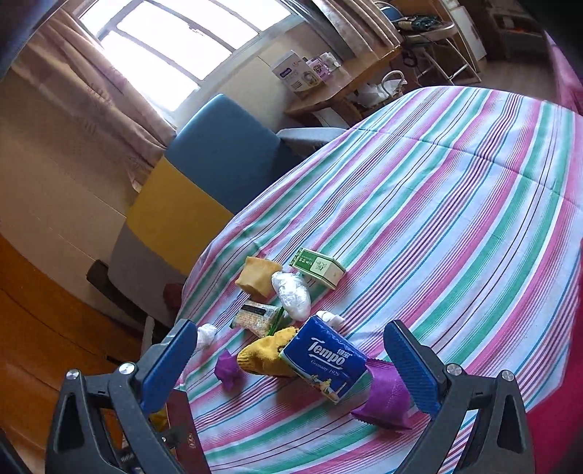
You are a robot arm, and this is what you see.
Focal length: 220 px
<question>Locate the blue tissue pack with one point.</question>
<answer>(324, 359)</answer>
